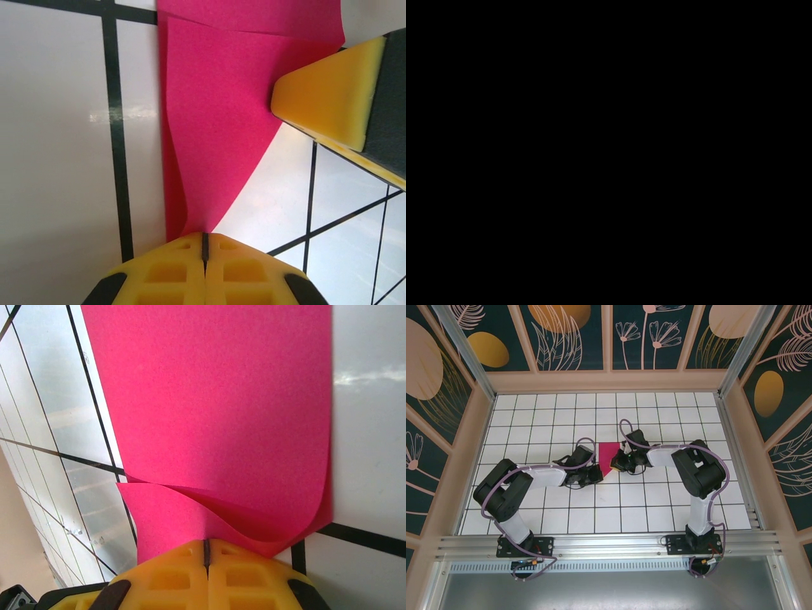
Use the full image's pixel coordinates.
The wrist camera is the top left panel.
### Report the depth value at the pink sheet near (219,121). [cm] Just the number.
9.4

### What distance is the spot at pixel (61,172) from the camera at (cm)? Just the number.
6.9

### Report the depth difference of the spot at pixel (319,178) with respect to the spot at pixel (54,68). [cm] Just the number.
7.5

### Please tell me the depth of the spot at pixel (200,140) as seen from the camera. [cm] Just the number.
9.1

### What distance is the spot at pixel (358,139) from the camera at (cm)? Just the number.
7.4

